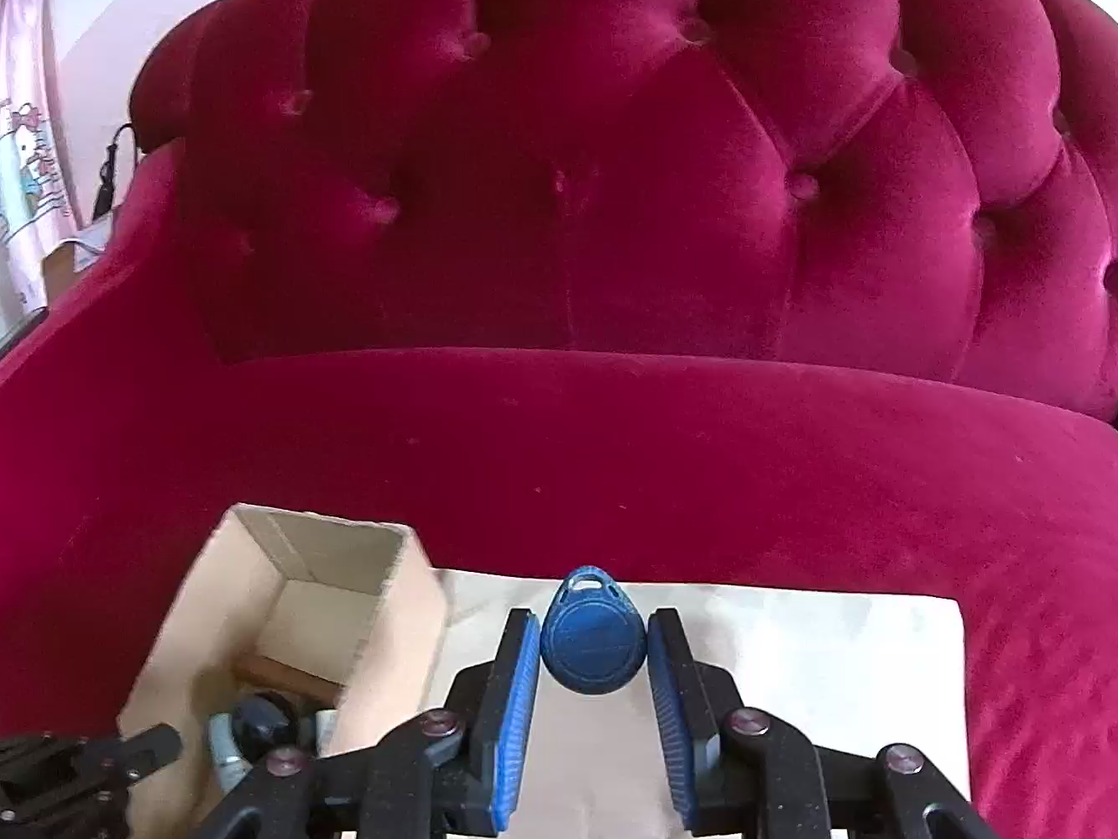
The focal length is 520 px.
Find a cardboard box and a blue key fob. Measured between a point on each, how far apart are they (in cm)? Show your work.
Cardboard box: at (340, 600), depth ≈ 25.7 cm
Blue key fob: at (592, 630), depth ≈ 12.0 cm
Difference in the image plane ≈ 14.3 cm
Depth difference = 25.7 − 12.0 = 13.7 cm
Distance = √(difference in the image plane² + depth difference²) = √(14.3² + 13.7²) = 19.8 cm
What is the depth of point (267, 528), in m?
0.233
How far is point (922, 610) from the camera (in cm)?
22.4
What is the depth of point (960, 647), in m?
0.214
